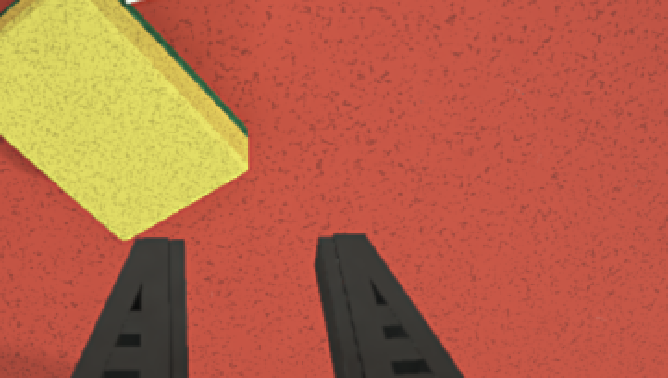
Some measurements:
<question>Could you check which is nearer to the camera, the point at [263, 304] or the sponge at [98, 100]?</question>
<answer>The sponge at [98, 100].</answer>
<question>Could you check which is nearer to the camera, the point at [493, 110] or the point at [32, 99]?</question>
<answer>The point at [32, 99].</answer>
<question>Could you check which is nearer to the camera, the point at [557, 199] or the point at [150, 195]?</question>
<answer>The point at [150, 195].</answer>
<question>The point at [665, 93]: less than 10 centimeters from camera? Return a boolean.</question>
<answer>false</answer>
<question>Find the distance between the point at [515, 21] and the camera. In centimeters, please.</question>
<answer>Looks like 29.8 centimeters.</answer>
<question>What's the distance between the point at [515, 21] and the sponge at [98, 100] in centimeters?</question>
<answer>approx 15.9 centimeters</answer>
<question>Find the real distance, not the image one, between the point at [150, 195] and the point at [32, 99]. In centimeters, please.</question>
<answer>About 6.1 centimeters apart.</answer>
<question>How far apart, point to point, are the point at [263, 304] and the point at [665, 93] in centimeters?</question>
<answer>Approximately 21.3 centimeters.</answer>
